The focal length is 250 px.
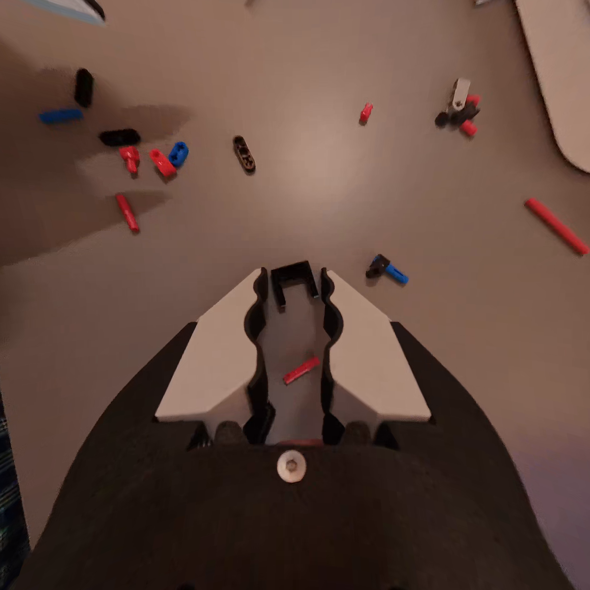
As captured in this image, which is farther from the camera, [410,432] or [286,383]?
[286,383]

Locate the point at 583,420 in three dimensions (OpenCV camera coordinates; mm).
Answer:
(175, 76, 150)

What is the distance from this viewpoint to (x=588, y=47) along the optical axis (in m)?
0.16

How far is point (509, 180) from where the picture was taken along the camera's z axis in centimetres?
16.1

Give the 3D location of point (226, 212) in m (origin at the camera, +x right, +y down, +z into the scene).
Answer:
(-0.044, -0.053, 0.158)

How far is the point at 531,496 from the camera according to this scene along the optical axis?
14.7 centimetres

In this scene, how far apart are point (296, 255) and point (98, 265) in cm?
12.4

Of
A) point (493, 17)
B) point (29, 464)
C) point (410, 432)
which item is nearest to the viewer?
point (410, 432)

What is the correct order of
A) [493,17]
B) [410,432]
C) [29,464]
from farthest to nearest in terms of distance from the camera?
1. [493,17]
2. [29,464]
3. [410,432]

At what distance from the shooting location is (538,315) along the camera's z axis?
15.5 centimetres

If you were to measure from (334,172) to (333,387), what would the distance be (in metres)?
0.14

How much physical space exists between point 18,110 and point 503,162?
1.037 feet

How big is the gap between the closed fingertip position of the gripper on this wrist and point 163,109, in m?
0.14

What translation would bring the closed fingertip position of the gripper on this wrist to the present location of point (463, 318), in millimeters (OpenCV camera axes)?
(105, 30, 2)

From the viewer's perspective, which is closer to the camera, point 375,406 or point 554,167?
point 375,406

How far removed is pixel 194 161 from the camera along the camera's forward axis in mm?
160

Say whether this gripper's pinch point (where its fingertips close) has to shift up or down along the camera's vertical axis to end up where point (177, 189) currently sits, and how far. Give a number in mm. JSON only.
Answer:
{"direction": "up", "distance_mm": 53}

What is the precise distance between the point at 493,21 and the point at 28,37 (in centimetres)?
31.0

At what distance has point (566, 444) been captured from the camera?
0.15 m

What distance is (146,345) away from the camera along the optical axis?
152 millimetres

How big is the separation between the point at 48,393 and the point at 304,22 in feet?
0.94

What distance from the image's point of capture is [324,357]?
0.08 metres

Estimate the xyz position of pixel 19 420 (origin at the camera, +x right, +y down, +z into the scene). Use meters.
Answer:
(-0.164, 0.075, 0.147)

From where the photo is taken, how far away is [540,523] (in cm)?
14.6

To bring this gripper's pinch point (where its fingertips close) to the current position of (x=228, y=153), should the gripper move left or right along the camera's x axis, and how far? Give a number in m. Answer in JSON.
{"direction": "left", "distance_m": 0.044}

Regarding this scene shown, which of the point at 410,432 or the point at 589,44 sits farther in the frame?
the point at 589,44

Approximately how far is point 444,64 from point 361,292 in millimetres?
163
